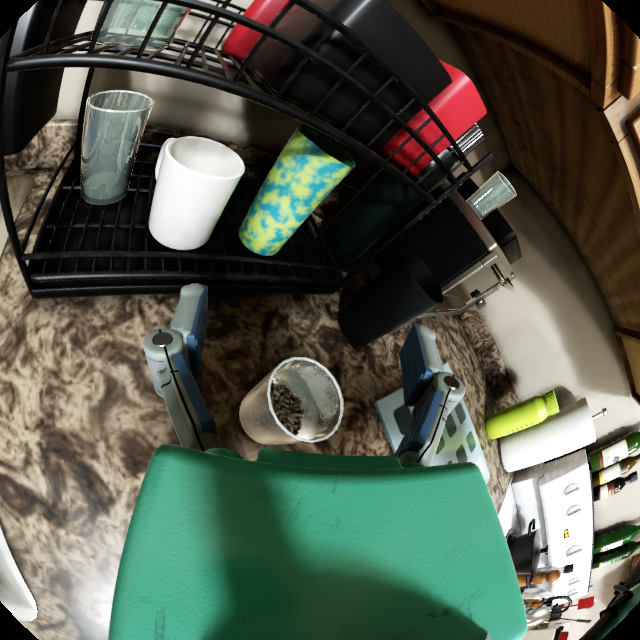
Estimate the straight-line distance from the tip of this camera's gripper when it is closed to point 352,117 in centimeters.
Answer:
15.9

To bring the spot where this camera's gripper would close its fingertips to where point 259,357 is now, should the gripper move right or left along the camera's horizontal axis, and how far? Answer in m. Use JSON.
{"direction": "left", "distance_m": 0.062}

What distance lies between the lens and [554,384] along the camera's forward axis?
53.5 cm

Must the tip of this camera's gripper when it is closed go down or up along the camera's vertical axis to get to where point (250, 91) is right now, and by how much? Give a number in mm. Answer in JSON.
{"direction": "up", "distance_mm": 132}

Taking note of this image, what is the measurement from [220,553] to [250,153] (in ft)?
1.50

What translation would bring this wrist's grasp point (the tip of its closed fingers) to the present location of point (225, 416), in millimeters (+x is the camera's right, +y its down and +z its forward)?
(-85, 88, 93)

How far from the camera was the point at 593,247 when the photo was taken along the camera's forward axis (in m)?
0.34

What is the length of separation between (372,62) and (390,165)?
3.82 inches

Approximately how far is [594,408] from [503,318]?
446 mm

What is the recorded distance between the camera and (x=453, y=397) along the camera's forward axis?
8.8cm

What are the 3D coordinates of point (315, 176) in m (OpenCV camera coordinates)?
(-0.004, -0.135, 0.215)

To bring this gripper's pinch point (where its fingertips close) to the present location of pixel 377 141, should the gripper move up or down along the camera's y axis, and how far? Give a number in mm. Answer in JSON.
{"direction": "up", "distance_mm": 154}

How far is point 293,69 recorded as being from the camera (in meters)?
0.10

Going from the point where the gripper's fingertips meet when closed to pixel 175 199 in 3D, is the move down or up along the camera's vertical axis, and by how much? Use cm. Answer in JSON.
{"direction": "up", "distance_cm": 10.8}

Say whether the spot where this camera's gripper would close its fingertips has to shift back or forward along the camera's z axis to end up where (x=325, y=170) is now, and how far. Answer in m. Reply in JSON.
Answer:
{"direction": "forward", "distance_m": 0.083}

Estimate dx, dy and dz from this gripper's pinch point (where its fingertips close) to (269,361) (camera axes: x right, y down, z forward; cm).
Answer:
(-5.2, 4.3, 15.4)

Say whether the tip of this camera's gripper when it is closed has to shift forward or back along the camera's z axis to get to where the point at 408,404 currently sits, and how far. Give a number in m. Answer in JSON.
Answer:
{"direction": "back", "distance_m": 0.019}

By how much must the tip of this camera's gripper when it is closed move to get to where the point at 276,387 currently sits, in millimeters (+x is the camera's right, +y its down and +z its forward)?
(-38, 62, 113)

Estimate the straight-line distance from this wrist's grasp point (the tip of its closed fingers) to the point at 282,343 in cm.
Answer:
18.4

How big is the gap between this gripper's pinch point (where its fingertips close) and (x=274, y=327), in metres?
0.19
